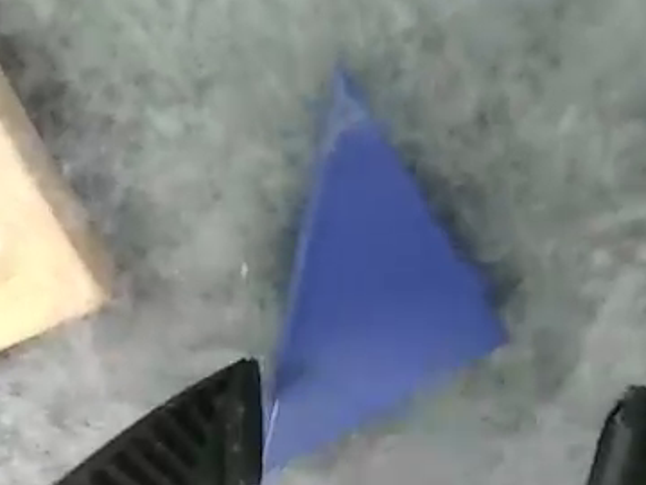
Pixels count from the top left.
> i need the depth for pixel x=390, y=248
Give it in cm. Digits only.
12.2
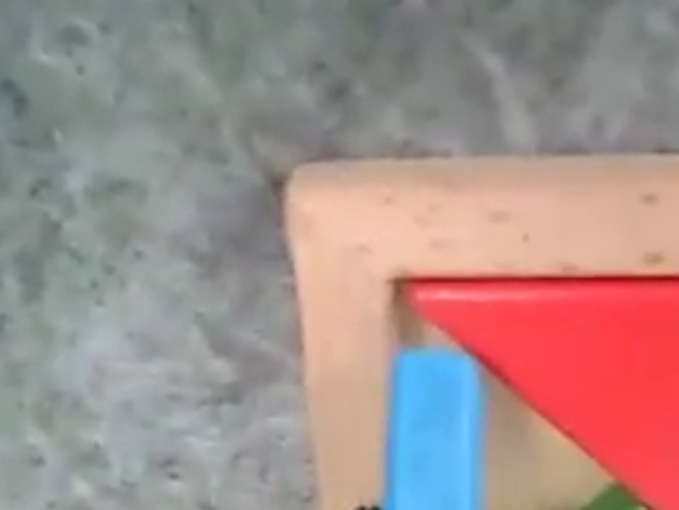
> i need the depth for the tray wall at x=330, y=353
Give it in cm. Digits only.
12.6
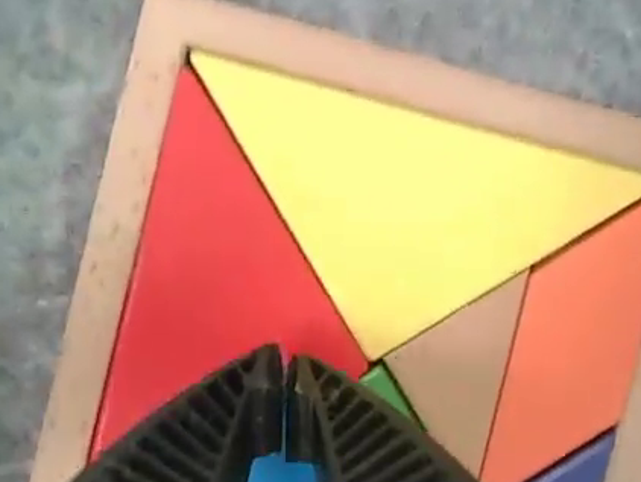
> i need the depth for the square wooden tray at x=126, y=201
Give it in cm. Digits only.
13.8
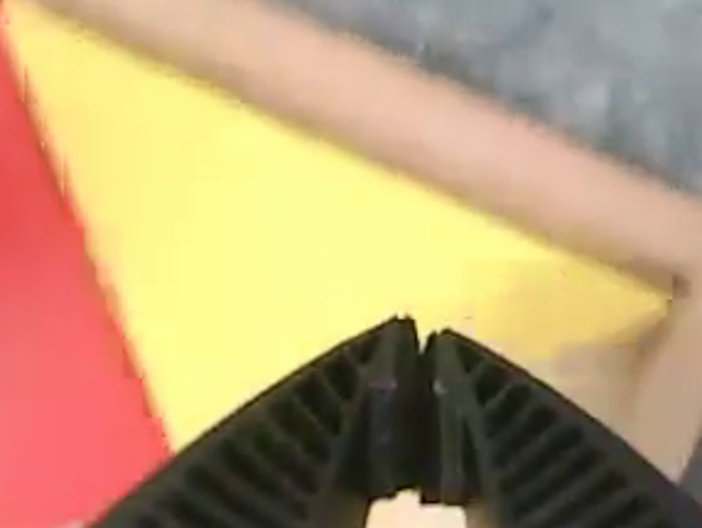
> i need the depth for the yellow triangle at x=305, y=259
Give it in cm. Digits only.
15.5
